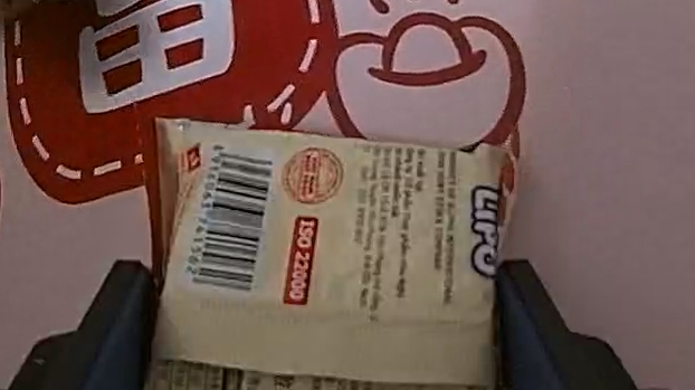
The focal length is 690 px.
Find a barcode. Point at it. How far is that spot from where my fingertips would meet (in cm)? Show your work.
Where the fingertips would meet: at (325, 283), depth ≈ 12.9 cm
Barcode: at (235, 195), depth ≈ 12.0 cm
Ahead = object depth - fingertip depth = 12.0 - 12.9 = -0.9 cm
Right of the fingertips ≈ -1.6 cm
Down from the fingertips ≈ -1.9 cm
Straight-line distance = √(ahead² + right² + down²) = √((-0.9)² + (-1.6)² + (-1.9)²) = 2.6 cm
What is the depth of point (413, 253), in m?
0.113
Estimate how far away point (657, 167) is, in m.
0.125
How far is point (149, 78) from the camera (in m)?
0.161
